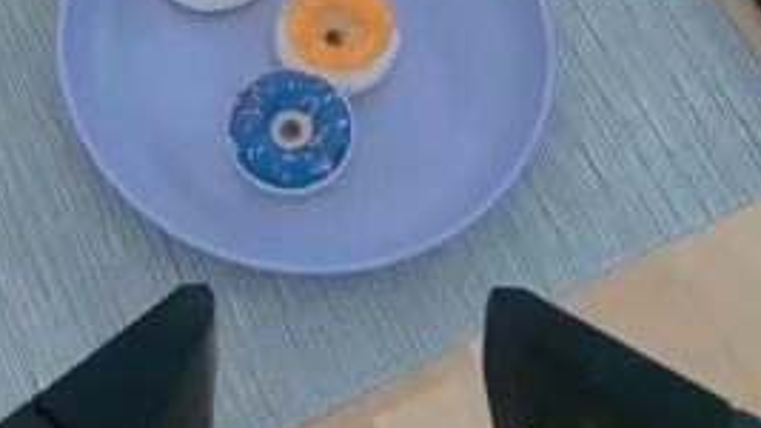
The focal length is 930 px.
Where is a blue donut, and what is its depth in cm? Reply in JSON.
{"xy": [294, 115], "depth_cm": 36.0}
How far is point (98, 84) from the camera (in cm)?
37.3
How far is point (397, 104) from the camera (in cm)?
38.8
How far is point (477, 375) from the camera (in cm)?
35.6
